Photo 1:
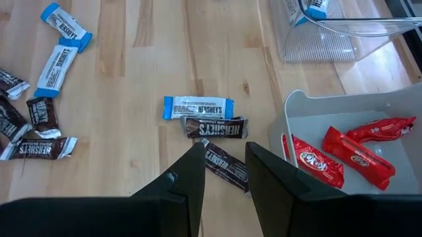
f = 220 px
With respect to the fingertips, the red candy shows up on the right side of the frame.
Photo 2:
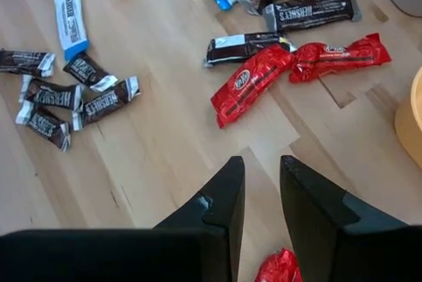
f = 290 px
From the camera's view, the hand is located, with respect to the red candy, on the left.
